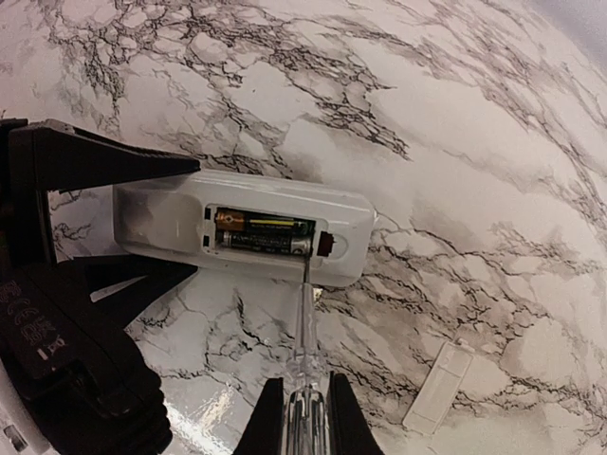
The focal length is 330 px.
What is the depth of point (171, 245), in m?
0.150
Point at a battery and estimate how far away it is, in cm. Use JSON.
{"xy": [289, 245], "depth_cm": 15.1}
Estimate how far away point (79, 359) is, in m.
0.045
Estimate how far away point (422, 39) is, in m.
0.229
